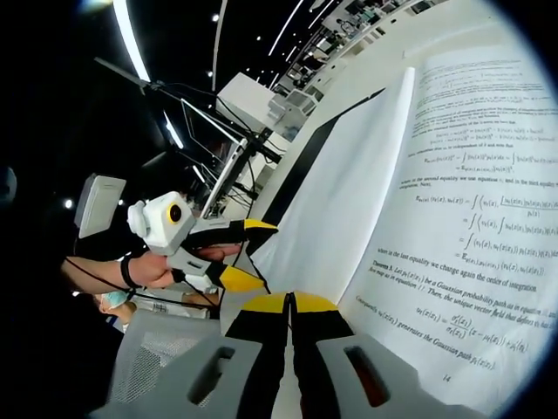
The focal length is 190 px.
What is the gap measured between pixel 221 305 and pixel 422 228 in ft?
1.165

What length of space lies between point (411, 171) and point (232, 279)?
19.4 cm

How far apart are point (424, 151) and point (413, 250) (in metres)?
0.067

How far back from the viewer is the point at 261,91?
3.890 metres

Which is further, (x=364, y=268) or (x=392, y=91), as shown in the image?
(x=392, y=91)

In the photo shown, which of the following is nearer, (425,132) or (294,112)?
(425,132)

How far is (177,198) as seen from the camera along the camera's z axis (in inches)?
8.31

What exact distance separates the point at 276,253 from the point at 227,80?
527.7 centimetres

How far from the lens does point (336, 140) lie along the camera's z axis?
0.252 m

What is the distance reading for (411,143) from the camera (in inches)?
4.08

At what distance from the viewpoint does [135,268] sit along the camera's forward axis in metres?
0.218

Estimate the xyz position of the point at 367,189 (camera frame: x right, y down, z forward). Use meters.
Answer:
(0.062, -0.018, 0.131)

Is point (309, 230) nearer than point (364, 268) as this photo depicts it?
No

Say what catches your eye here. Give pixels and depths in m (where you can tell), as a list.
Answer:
- blank page (349, 202): 0.146 m
- printed page (471, 175)

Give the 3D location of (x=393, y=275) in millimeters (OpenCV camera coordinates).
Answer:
(52, 30, 75)

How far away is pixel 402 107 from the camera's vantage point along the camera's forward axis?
130 millimetres

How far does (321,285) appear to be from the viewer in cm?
12.1

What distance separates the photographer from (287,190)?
332 millimetres
